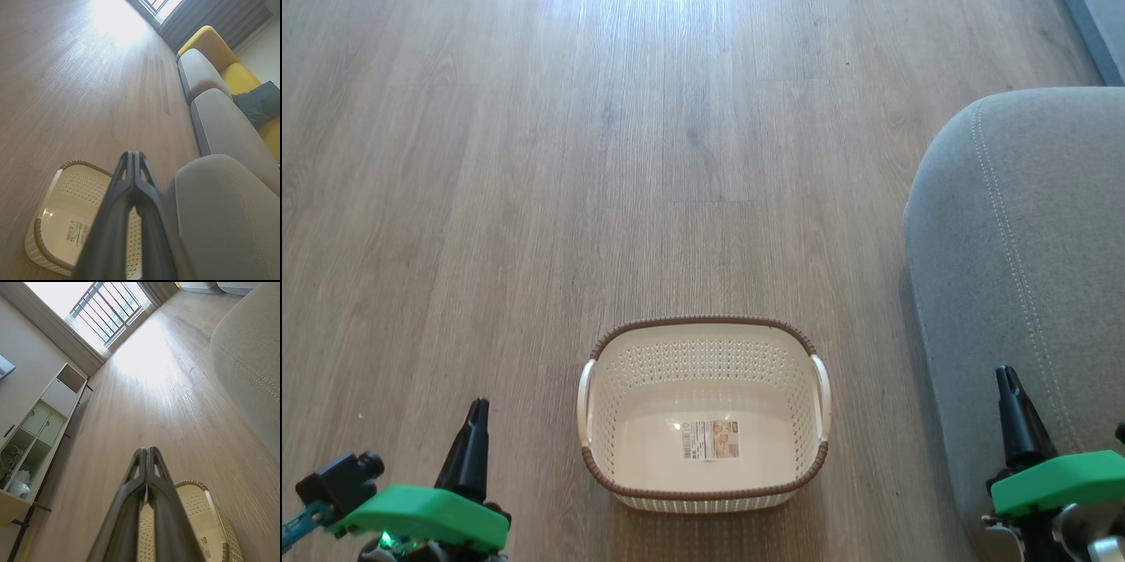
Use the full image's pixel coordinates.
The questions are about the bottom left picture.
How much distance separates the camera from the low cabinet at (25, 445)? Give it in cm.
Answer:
150.4 centimetres
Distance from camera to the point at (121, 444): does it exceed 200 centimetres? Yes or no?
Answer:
No
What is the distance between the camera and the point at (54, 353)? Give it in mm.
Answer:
3032 millimetres
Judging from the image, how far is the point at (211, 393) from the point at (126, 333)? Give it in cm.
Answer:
282.3 centimetres
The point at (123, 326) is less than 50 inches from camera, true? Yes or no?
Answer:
No
